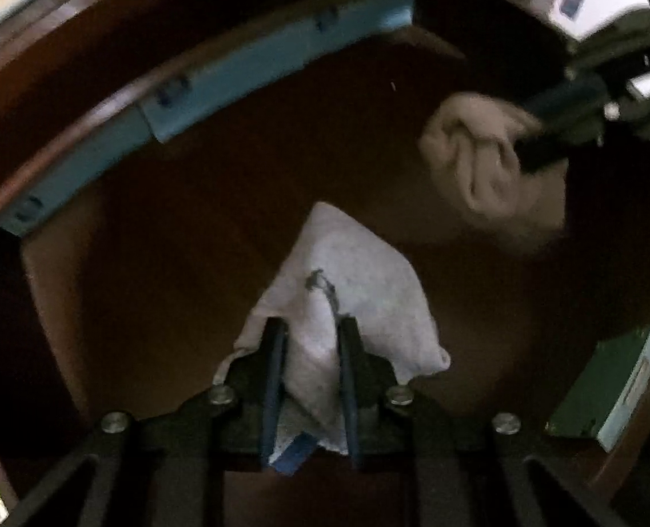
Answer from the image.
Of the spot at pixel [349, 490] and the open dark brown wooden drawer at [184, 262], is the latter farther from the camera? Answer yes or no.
yes
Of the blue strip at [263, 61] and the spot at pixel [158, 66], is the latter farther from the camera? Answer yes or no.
no
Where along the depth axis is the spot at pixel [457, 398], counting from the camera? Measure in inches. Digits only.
6.3
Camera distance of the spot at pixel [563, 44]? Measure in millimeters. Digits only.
161
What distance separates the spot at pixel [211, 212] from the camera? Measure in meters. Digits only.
0.200
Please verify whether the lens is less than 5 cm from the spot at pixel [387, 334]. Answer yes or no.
no
